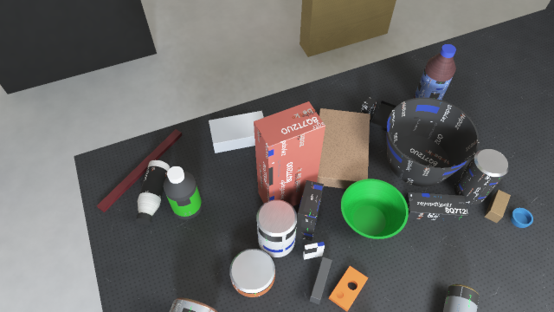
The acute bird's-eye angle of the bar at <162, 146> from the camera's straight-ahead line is 34°.
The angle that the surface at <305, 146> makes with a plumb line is 0°.
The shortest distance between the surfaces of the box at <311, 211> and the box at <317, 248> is 1 inch.
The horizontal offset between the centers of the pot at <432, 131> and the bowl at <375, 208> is 8 inches.
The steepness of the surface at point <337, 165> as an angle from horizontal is 0°.
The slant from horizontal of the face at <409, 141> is 0°.
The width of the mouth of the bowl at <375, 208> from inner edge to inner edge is 5 inches.
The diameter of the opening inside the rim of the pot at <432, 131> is 7 inches.
